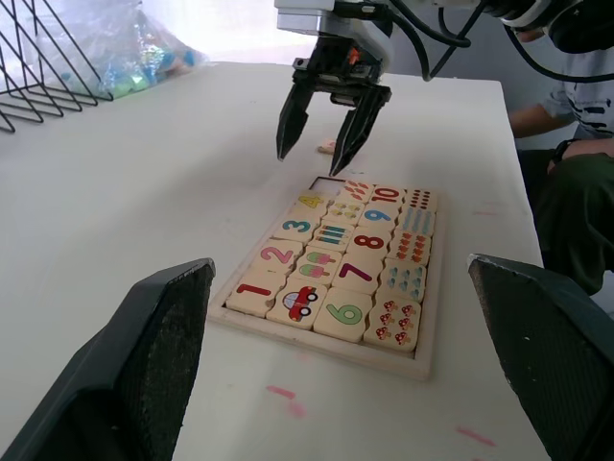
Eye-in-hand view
How far from the camera would you say point <426, 177> is in cm? -> The scene depth at point <426, 177> is 37.3 cm.
How far from the camera would you say point <224, 434> is in cm? -> The scene depth at point <224, 434> is 16.6 cm.
How far from the camera would you say point <119, 341> is in cm? -> The scene depth at point <119, 341> is 6.0 cm.
How far from the camera would you say point <401, 348> is in cm? -> The scene depth at point <401, 348> is 20.1 cm.
How far from the camera would you say point <33, 125> is in cm? -> The scene depth at point <33, 125> is 49.1 cm.
How far from the camera would you say point <388, 391> is in cm? -> The scene depth at point <388, 391> is 18.4 cm.
Tell me how far into the scene point <338, 245> sits, measured from the camera. (Unit: cm) -> Point <338, 245> appears at a camera distance of 27.3 cm.
